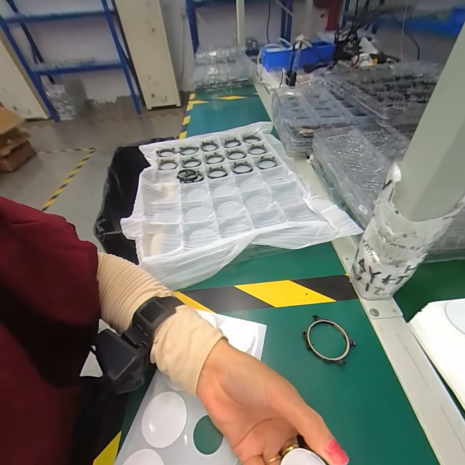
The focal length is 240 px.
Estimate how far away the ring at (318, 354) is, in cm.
26.9
